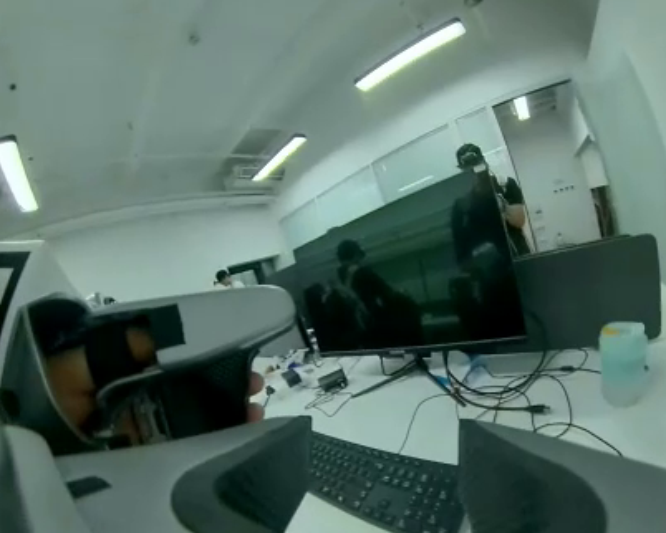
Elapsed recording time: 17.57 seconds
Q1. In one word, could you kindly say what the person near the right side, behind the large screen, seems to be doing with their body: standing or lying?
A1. Standing

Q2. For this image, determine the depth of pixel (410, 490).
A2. 26.2 cm

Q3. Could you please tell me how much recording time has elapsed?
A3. 17.57 seconds

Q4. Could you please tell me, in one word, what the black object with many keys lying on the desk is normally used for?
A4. Typing

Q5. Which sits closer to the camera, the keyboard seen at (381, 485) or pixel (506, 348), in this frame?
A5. The keyboard seen at (381, 485)

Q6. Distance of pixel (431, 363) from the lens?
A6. 59.0 cm

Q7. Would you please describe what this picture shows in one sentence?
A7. A tilted wide-angle view of a bright white office shows a desk with a large dark monitor, a black keyboard, tangled cables and a pale bluish-green container, with gripper parts in the foreground and people in the background.

